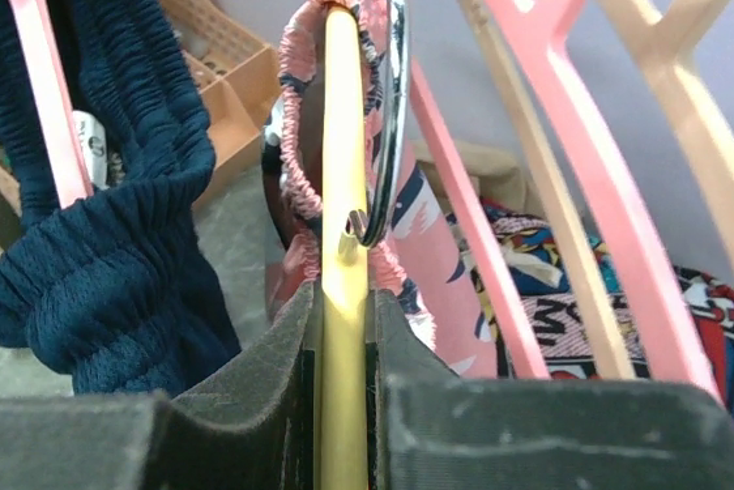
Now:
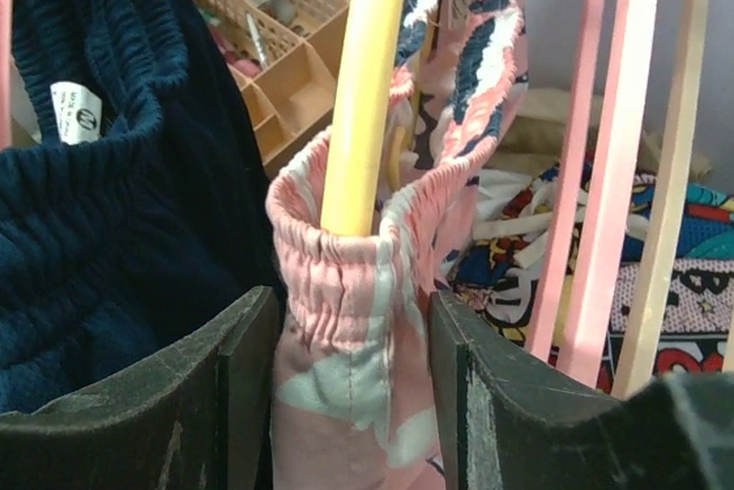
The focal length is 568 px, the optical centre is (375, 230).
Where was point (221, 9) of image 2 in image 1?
hidden
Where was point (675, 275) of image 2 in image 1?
[561, 306]
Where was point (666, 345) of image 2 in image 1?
[555, 368]
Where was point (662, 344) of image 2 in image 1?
[551, 367]
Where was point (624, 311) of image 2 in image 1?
hidden
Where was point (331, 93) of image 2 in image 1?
[245, 130]
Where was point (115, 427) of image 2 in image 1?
on the gripper
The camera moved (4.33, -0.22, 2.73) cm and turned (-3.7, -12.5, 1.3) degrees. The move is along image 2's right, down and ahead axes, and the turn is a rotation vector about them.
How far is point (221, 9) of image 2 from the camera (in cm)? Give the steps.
Match in image 1: hidden, so can't triangulate
Estimated depth ≈ 74.3 cm
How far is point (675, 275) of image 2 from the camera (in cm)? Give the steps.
Match in image 1: (561, 306)
Lens distortion: small
Corrected for the turn = (561, 306) rotated by (3.7, 12.5, -1.3) degrees = (711, 269)
Disparity in x = 711 - 675 = 36 px
Pixels from centre = 711 - 375 = 336 px
Depth = (focal length * move right - pixels from centre * move ahead) / disparity = (568 * 4.33 - 336 * 2.73) / 36 = (2459.44 - 917.28) / 36 = 1542.16 / 36 = 42.8 cm
